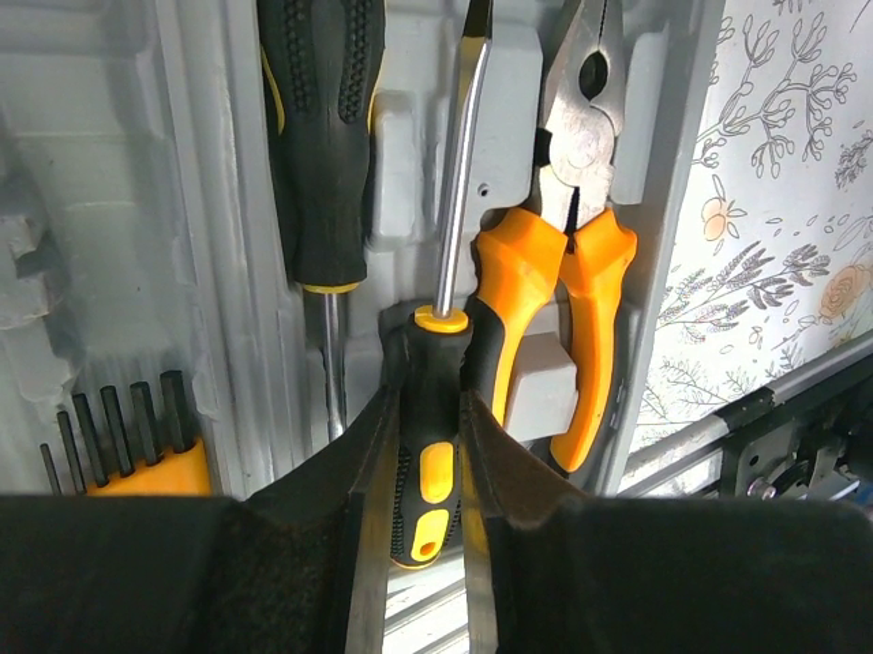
left or right of the jaws: the orange-handled pliers near (562, 235)
right

how far is the black-and-yellow screwdriver near (322, 47) in front of gripper along the direction its pointing
I need it in centimeters.
2.2cm

Does aligning the hand with the black-and-yellow screwdriver near (322, 47) involve moving right? Return a boolean.
false

How far forward, along the gripper's axis, is the orange-handled pliers near (562, 235) from the tips of the jaws, in centimeters?
2.7cm

